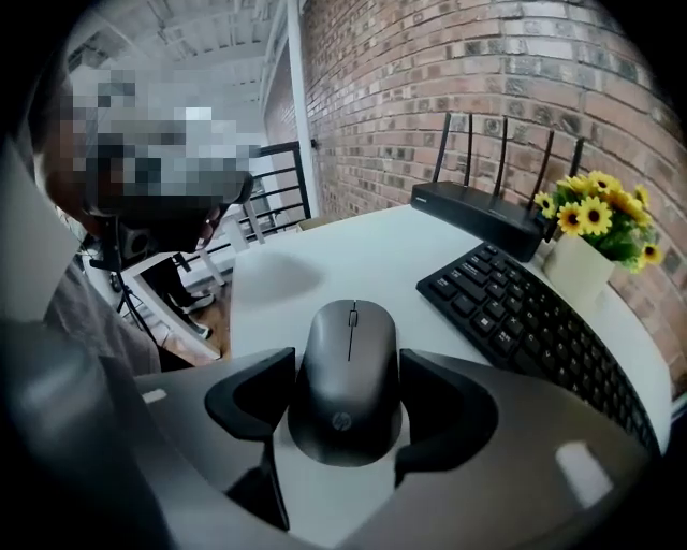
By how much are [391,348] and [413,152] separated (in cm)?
67.4

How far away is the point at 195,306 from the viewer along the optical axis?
1.095 m

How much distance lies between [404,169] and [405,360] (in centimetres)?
70.7

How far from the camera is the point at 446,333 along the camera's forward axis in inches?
4.53

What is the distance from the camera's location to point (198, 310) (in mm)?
1085

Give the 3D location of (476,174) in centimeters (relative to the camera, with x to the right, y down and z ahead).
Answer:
(37.4, -27.4, 34.5)

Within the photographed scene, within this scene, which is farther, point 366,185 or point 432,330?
point 366,185

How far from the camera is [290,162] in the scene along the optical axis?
4.237ft

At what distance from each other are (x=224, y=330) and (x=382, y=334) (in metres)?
1.286

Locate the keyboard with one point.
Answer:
[526, 321]

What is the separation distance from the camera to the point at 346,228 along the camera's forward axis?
257 mm

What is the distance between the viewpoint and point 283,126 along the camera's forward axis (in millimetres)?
1740

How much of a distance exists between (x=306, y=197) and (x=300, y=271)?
4.910ft

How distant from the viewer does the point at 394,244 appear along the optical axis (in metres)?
0.214

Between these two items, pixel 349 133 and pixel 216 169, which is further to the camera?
pixel 349 133

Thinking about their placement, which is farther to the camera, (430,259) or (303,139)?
(303,139)

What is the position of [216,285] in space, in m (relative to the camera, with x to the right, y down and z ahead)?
(-1.241, 0.142, 1.316)

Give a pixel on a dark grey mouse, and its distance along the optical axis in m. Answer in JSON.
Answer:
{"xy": [348, 377], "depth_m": 0.077}

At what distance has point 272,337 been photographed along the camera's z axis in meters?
0.124
